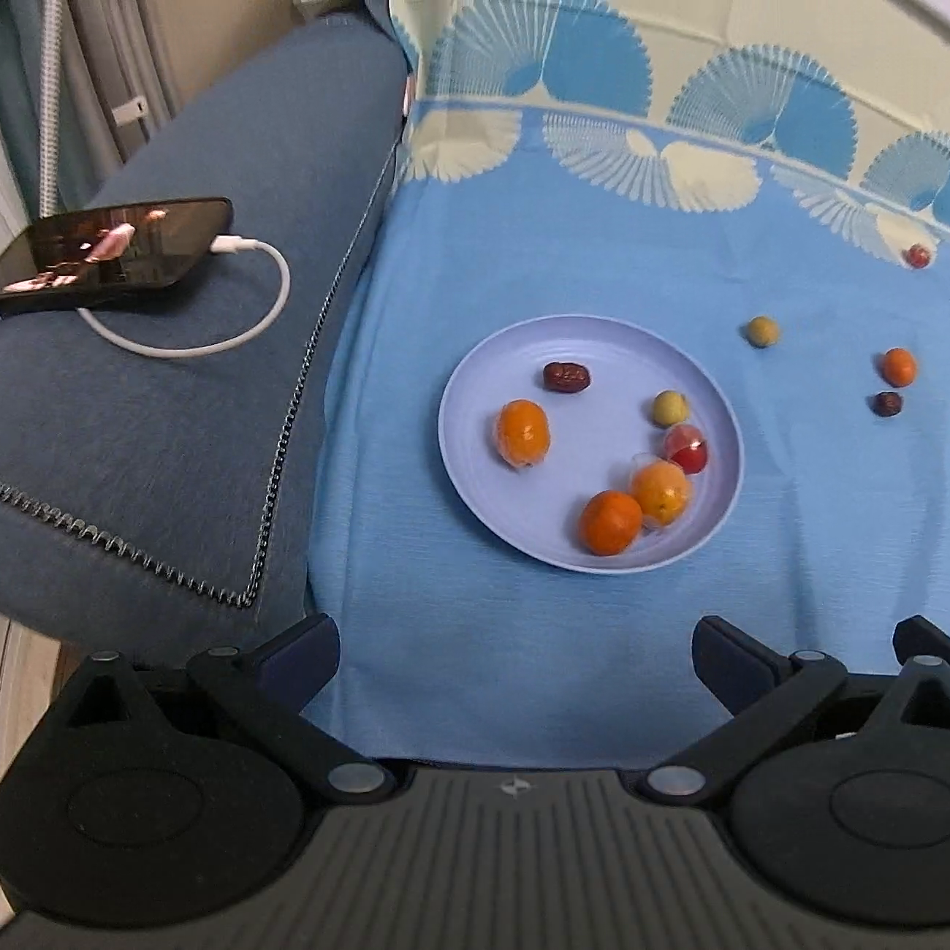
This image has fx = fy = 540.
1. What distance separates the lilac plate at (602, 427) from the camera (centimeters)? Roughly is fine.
37 cm.
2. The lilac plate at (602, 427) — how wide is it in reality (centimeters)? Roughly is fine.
20 cm.
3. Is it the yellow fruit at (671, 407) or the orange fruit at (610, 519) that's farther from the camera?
The yellow fruit.
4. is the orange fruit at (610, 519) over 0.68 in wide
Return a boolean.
True
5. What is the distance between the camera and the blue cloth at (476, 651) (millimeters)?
292 mm.
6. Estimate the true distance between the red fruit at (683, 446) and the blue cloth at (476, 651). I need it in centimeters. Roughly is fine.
18 cm.
